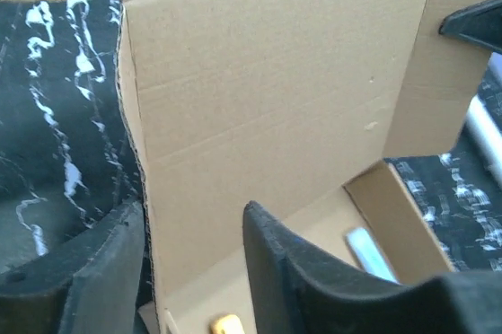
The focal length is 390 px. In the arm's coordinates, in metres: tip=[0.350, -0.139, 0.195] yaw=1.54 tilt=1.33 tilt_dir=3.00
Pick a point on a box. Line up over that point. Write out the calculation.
Box: at (294, 76)
Spot straight below the gripper: (105, 271)
Error right in the picture ≈ 0.068 m
Error up in the picture ≈ 0.090 m
Picture right, in the arm's axes = (cos(yaw), sin(yaw)) = (cos(1.54), sin(1.54)) = (0.031, 1.000)
Picture up, in the arm's axes = (-sin(yaw), cos(yaw)) = (-1.000, 0.031)
Move = error right × picture right + error up × picture up = 0.068 × (0.031, 1.000) + 0.090 × (-1.000, 0.031) = (-0.088, 0.071) m
Target = tip + move = (0.350, -0.139) + (-0.088, 0.071) = (0.262, -0.068) m
Length of the move = √((-0.088)² + 0.071²) = 0.113 m
Lined up to begin with (within 0.02 m)? 0.113 ≥ 0.02, so no
